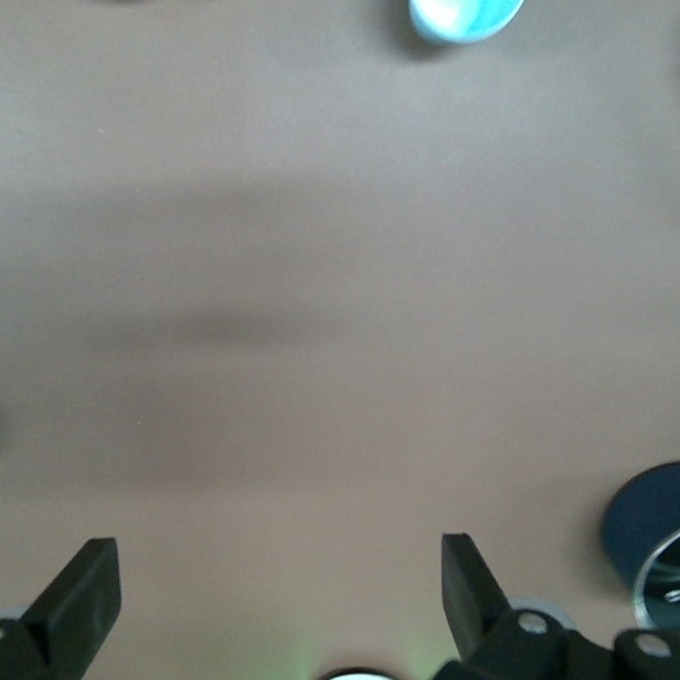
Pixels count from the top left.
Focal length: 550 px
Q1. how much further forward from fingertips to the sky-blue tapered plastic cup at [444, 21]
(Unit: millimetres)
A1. I'd say 283 mm.

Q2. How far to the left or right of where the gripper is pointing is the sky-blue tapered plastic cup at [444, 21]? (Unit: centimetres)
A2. Best guess: 10.8 cm right.

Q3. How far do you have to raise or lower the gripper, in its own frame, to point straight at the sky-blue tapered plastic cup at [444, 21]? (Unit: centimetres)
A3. You'd move 27.3 cm up.

